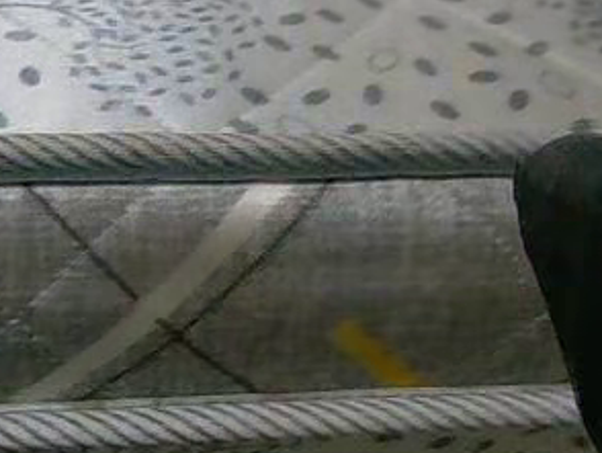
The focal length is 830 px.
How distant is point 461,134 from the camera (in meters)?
0.22

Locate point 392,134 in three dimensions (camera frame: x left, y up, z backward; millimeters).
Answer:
(-22, 23, -211)

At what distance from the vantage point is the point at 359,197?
209mm

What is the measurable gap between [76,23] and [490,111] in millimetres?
118

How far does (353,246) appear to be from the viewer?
210mm

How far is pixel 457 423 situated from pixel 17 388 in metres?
0.11

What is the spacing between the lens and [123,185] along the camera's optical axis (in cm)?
19.7

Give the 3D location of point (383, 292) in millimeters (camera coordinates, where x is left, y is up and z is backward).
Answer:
(-20, -16, -215)

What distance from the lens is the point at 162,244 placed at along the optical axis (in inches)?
7.83

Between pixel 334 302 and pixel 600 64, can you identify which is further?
pixel 600 64

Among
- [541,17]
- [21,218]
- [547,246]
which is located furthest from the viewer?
[541,17]

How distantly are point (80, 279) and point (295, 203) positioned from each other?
0.06m

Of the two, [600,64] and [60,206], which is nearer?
[60,206]

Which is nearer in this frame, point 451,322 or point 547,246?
point 547,246

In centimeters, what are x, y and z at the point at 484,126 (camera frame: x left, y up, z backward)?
(-4.8, 2.7, -22.7)

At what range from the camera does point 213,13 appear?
241 millimetres

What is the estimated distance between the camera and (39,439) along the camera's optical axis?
0.21 m

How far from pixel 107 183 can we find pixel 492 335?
10.6 centimetres

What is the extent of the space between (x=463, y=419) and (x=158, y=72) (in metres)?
0.12

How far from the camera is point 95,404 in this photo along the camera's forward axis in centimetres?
21.5

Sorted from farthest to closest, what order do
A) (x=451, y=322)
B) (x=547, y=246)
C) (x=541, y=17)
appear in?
(x=541, y=17)
(x=451, y=322)
(x=547, y=246)

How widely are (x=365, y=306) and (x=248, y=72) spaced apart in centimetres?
6.9

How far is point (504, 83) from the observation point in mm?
240
